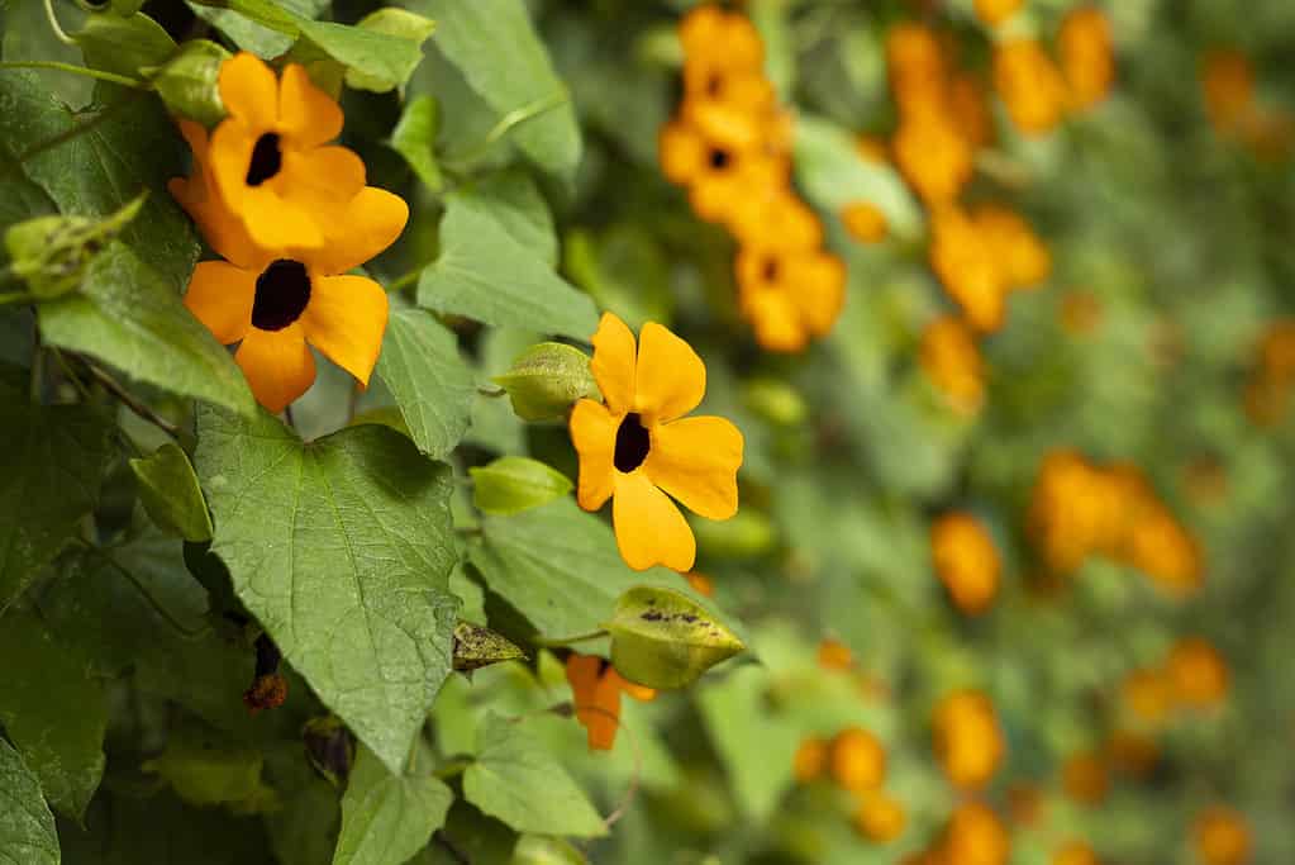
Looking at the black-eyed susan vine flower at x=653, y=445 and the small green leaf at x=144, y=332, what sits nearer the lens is the small green leaf.
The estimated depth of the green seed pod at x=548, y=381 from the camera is 13 inches.
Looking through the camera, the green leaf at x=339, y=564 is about 12 inches away.
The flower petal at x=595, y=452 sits 13 inches from the camera.
